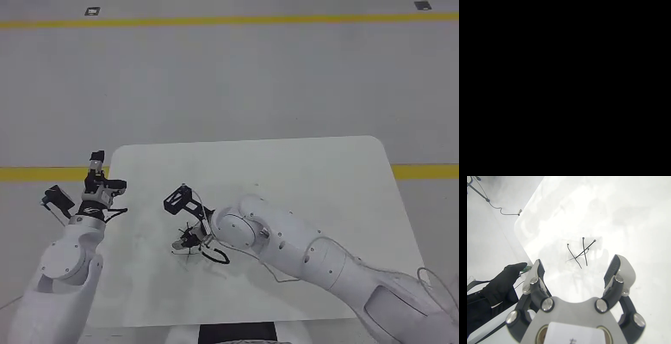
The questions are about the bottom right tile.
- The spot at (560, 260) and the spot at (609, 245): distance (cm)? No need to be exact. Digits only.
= 17
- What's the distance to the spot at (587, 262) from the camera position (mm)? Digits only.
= 229
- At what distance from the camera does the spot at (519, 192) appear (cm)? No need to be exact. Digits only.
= 117
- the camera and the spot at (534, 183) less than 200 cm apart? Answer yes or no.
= yes
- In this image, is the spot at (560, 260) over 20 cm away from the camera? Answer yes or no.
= yes
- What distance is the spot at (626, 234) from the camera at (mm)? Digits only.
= 186
